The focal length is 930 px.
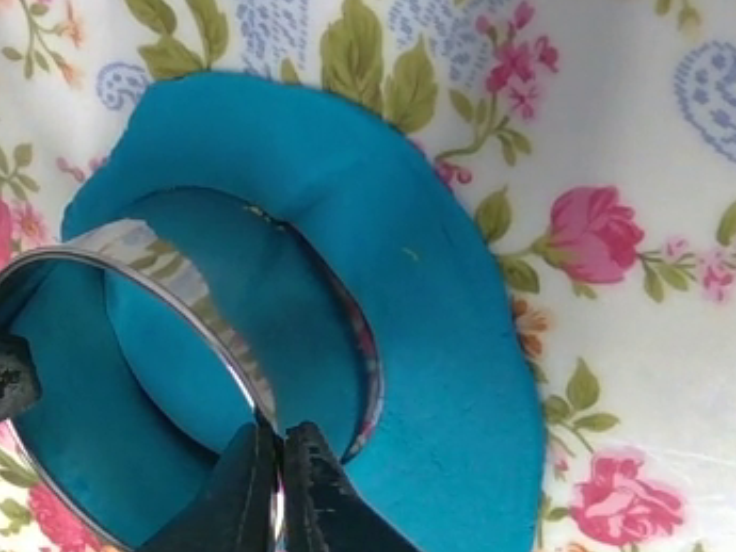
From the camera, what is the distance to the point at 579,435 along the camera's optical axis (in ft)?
0.52

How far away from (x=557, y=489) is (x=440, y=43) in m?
0.08

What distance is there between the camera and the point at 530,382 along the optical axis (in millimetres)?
158

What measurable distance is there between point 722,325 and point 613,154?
0.098 feet

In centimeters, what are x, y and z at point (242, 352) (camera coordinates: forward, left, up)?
(14.4, 2.0, -1.2)

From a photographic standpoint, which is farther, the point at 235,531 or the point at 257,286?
the point at 257,286

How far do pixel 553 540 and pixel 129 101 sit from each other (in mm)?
117

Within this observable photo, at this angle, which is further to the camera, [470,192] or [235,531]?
[470,192]

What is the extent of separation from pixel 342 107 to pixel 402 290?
0.03 m

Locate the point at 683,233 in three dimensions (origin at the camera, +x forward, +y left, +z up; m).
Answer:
(0.137, -0.045, 0.006)

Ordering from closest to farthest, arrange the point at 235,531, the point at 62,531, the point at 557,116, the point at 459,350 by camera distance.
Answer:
the point at 235,531 < the point at 557,116 < the point at 459,350 < the point at 62,531

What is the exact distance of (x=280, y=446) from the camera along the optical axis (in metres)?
0.13

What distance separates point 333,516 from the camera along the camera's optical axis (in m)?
0.10

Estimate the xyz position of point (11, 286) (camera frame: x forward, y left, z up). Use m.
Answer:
(0.168, 0.067, -0.002)

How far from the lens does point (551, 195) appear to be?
0.473ft

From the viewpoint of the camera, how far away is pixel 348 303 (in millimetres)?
164

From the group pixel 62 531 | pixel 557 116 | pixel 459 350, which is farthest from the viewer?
pixel 62 531

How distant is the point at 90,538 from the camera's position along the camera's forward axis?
0.26m

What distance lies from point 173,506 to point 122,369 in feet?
0.10

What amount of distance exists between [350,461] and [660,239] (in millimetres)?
71

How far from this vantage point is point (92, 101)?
0.18m

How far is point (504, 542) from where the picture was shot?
17.1 centimetres
